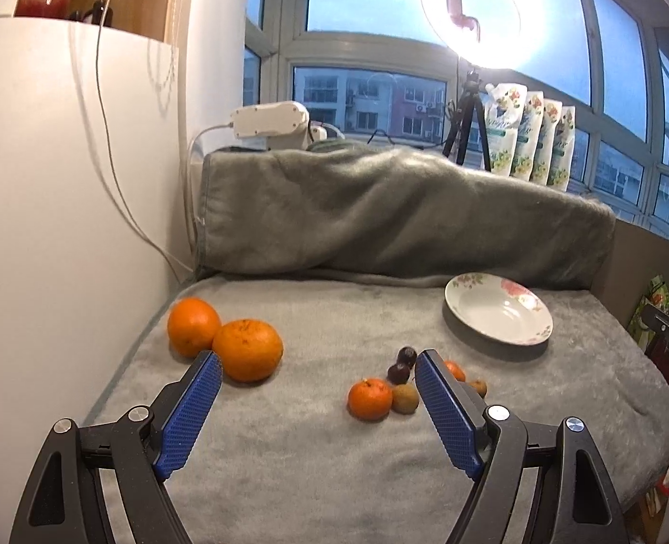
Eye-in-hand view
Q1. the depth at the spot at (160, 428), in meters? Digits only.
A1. 0.061

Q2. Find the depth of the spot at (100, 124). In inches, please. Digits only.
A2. 8.1

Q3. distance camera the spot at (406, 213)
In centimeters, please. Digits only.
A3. 43.4

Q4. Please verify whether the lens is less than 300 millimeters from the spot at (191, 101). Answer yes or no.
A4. no

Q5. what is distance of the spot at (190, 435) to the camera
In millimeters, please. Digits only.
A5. 73

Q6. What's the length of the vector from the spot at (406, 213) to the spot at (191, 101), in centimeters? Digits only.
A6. 39.6

